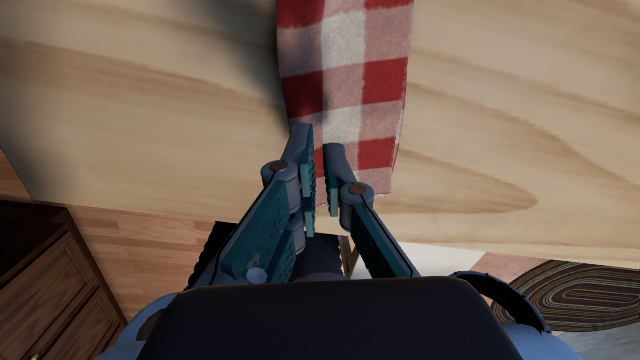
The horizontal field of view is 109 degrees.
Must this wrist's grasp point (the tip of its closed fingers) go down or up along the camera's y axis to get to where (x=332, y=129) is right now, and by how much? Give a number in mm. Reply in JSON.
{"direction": "up", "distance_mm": 30}

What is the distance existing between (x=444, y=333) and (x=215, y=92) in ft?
0.546

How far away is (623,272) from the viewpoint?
1.668m

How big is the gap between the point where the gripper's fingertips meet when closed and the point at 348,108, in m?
0.052

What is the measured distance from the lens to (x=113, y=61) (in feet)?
0.448

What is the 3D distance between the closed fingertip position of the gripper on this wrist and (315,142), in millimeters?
41

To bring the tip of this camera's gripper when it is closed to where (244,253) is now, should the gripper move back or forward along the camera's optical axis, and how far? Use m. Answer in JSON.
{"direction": "back", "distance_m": 0.074}

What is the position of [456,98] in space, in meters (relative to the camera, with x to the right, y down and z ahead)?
(0.093, -0.056, 0.157)

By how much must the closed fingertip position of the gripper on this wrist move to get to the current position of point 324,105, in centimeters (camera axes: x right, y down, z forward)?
(0.3, -4.4, 2.0)

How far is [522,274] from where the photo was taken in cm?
163.6

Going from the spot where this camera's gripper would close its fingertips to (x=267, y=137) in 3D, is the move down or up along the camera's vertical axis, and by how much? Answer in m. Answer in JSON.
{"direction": "up", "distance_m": 0.025}

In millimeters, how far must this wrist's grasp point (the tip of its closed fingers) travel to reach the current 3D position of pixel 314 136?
41

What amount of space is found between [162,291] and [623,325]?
4072 mm

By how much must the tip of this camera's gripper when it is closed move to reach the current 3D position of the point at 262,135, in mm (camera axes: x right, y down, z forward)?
(-41, -26, 34)

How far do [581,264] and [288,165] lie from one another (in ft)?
7.980

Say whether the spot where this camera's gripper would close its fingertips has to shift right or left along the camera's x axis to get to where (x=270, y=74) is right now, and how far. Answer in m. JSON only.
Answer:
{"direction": "left", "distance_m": 0.031}

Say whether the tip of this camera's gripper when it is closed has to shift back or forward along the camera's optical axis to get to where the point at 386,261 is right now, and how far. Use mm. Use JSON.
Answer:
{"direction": "back", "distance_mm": 64}

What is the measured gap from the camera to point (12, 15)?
0.123 m

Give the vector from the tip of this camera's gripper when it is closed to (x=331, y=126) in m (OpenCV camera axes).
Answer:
(0.009, -0.032, 0.030)

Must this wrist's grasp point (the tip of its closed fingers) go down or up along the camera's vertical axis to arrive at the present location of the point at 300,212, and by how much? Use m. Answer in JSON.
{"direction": "down", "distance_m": 0.021}
